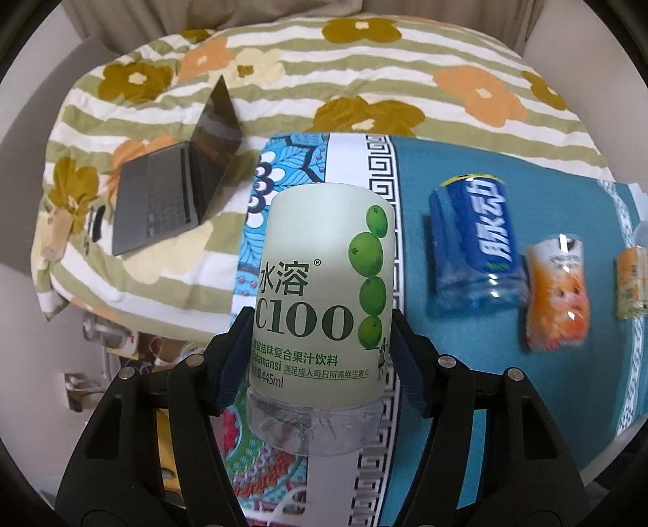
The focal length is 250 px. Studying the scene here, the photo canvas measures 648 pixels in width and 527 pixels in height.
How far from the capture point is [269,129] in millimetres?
490

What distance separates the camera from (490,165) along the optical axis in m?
0.21

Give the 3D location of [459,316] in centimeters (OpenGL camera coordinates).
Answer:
(10.5, -5.2, -16.6)

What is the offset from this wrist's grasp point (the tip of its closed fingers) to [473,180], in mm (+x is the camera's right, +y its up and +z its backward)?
(96, 78, -3)

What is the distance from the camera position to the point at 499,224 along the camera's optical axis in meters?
0.12

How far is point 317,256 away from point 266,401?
5.9cm

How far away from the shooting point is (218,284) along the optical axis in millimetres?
410

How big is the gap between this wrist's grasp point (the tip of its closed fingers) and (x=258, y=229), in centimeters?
10.1

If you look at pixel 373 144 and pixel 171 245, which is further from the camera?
pixel 171 245

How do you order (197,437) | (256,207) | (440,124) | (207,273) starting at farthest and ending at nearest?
1. (440,124)
2. (207,273)
3. (256,207)
4. (197,437)

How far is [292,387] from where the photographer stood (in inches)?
3.08

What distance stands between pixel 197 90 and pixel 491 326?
2.750ft

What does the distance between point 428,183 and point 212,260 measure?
361 mm

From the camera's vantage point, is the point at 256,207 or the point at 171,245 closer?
the point at 256,207

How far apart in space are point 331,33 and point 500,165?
0.74 m

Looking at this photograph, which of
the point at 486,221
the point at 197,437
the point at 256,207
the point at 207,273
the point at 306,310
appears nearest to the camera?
the point at 197,437

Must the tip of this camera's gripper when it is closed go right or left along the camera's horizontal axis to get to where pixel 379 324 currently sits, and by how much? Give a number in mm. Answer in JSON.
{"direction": "right", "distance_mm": 22}

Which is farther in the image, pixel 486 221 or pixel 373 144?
pixel 373 144

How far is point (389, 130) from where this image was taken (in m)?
0.45

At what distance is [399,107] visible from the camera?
0.48 metres

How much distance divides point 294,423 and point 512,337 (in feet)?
0.61

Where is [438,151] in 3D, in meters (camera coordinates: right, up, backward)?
(0.117, 0.096, -0.217)

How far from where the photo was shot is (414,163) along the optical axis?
0.693 ft

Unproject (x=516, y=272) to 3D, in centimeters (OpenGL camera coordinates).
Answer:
(11.4, -1.4, -11.4)

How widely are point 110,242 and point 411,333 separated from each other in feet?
2.10

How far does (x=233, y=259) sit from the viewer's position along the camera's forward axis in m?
0.41

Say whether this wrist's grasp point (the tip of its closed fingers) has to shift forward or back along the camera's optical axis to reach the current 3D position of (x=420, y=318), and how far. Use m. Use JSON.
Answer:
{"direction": "forward", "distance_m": 0.038}
